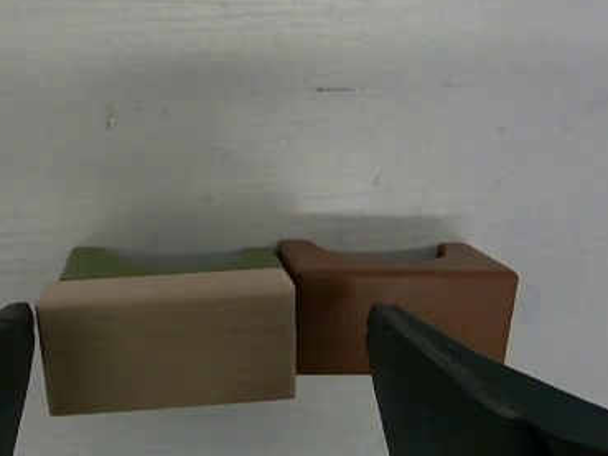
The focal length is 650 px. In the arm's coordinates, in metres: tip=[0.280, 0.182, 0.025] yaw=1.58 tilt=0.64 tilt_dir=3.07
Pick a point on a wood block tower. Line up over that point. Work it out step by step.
Wood block tower: pixel (272, 308)
Where the gripper would land: (204, 307)
Gap right in the image: about 0.016 m
Gap up in the image: about 0.001 m
Image right, in the arm's axes = (cos(yaw), sin(yaw)) = (cos(1.58), sin(1.58)) = (-0.009, 1.000)
Image up, in the arm's axes = (-sin(yaw), cos(yaw)) = (-1.000, -0.009)
Move = gap right * image right + gap up * image up = 0.016 * (-0.009, 1.000) + 0.001 * (-1.000, -0.009) = (-0.001, 0.016) m
New position = tip + move = (0.280, 0.182) + (-0.001, 0.016) = (0.279, 0.198) m
Distance to move = sqrt((-0.001)^2 + 0.016^2) = 0.016 m
Already lined up (within 0.02 m)? 0.016 < 0.02, so yes
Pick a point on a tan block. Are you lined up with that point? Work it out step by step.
Tan block: pixel (167, 348)
Where the gripper would land: (204, 307)
Gap right in the image: about -0.008 m
Gap up in the image: about -0.008 m
Image right, in the arm's axes = (cos(yaw), sin(yaw)) = (cos(1.58), sin(1.58)) = (-0.009, 1.000)
Image up, in the arm's axes = (-sin(yaw), cos(yaw)) = (-1.000, -0.009)
Move = gap right * image right + gap up * image up = -0.008 * (-0.009, 1.000) + (-0.008) * (-1.000, -0.009) = (0.008, -0.008) m
New position = tip + move = (0.280, 0.182) + (0.008, -0.008) = (0.288, 0.174) m
Distance to move = sqrt(0.008^2 + (-0.008)^2) = 0.011 m
Lined up (within 0.02 m)? 0.011 < 0.02, so yes
